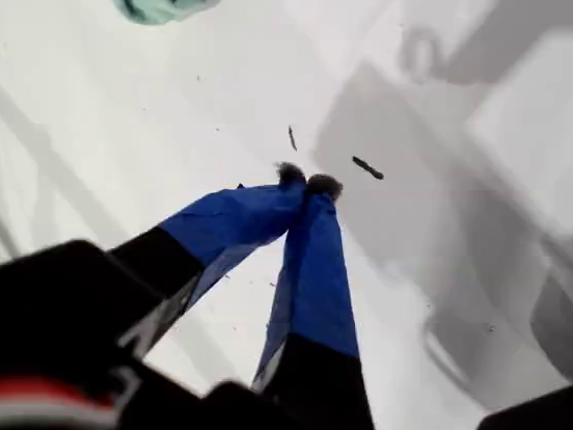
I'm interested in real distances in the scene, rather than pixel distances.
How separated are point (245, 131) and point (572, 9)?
0.138 m

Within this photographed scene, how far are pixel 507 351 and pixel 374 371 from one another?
6.5cm

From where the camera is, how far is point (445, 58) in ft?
0.536

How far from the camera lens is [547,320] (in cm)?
16.4

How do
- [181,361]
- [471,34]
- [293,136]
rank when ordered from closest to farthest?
1. [471,34]
2. [293,136]
3. [181,361]

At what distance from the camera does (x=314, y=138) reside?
20.9 cm

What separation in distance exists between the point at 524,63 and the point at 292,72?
0.295 feet

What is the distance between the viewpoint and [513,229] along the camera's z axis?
0.538ft

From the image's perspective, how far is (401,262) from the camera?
0.646ft

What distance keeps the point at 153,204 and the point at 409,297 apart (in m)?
0.177

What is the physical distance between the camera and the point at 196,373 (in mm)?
329

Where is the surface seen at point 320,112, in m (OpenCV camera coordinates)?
(0.013, -0.041, 0.203)

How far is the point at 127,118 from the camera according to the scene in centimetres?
30.0

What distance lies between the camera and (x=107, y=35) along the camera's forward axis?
285 millimetres

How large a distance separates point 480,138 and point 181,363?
0.252 m

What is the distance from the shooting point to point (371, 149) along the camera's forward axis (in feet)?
0.629

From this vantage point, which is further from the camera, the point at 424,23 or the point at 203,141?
the point at 203,141

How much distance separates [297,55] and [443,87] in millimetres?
63

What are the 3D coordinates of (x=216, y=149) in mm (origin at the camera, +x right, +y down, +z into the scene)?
(-35, -33, 253)

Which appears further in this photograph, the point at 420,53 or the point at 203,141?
the point at 203,141

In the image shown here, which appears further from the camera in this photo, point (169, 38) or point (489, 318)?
point (169, 38)

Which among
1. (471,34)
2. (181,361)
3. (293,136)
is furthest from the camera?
(181,361)

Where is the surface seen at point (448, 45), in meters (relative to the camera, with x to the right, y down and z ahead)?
(0.051, -0.053, 0.161)
